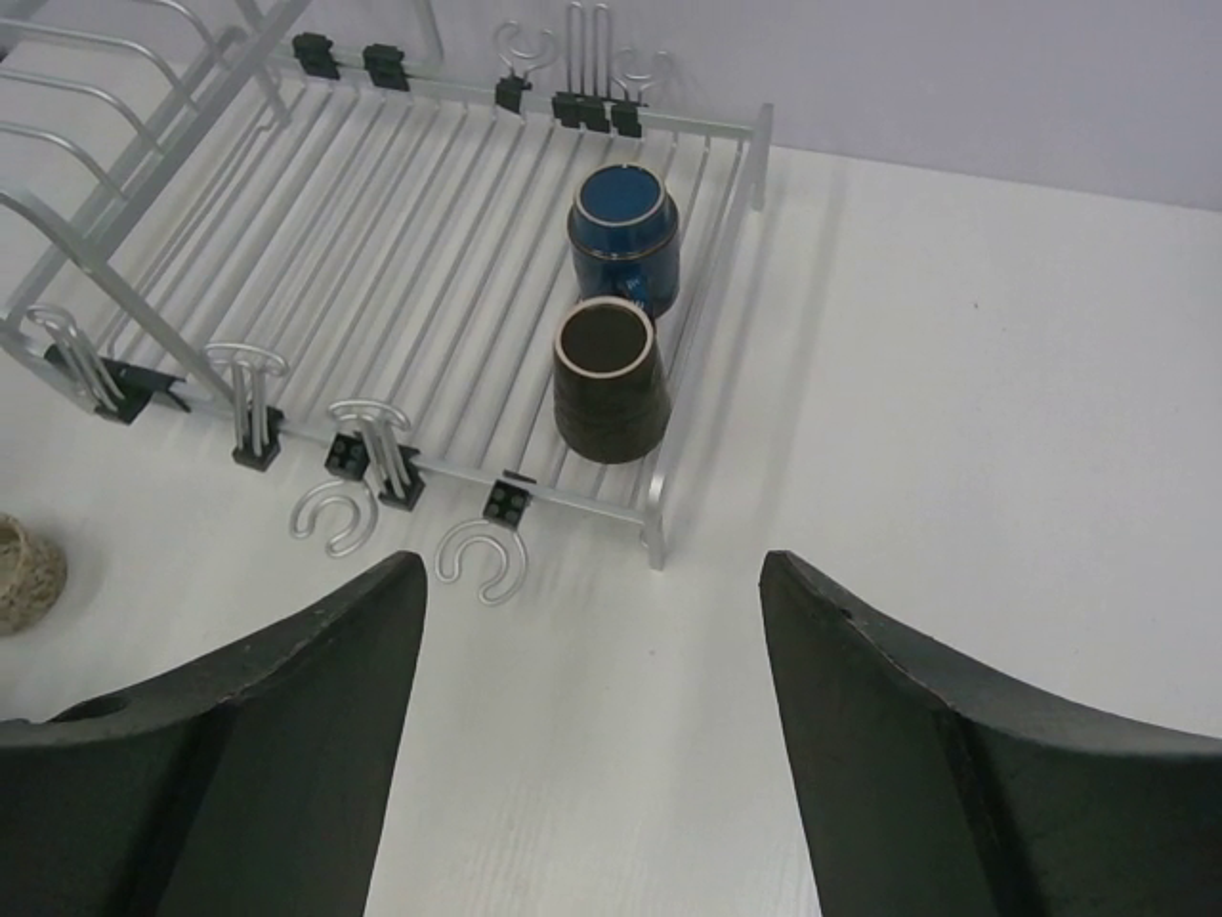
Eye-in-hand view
<question>Would swinging the camera right bring the speckled beige mug at [31, 558] closer to the middle of the image?</question>
<answer>No.</answer>
<question>To have a horizontal scan of the image reach the dark brown cup at [613, 402] before the speckled beige mug at [31, 558], should it begin at the left or right edge?</question>
<answer>Right.</answer>
